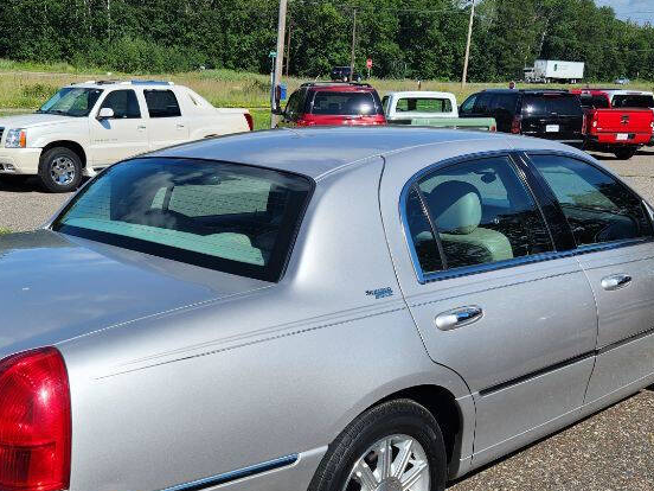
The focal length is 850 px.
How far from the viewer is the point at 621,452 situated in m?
4.36

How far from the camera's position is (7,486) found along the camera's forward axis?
81.8 inches

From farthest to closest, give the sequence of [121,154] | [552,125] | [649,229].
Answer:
1. [552,125]
2. [121,154]
3. [649,229]

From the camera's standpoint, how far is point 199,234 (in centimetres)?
315

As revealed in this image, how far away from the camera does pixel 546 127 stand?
21.5 m

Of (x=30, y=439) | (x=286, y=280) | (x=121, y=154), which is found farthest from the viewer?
(x=121, y=154)

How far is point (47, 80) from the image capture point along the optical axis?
4866cm

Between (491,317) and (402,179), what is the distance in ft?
2.02

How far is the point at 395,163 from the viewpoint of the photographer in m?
3.29

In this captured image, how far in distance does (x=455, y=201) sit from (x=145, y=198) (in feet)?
4.18

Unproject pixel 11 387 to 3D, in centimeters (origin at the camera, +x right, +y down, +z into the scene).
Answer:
(-81, 36, 211)

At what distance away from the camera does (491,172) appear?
12.2 feet

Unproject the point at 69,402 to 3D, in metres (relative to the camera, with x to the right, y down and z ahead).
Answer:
(-0.66, 0.40, 2.09)

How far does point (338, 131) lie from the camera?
156 inches

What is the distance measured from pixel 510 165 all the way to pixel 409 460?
4.79 ft

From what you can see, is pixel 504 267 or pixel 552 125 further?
pixel 552 125

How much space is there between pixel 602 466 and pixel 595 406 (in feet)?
1.25

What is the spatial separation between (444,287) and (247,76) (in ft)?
202

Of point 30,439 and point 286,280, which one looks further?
point 286,280

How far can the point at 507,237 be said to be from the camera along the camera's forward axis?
3.60 meters

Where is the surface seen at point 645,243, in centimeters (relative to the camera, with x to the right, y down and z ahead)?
(157, 0, 436)

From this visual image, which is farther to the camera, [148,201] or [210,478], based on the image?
[148,201]

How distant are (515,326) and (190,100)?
12745 millimetres
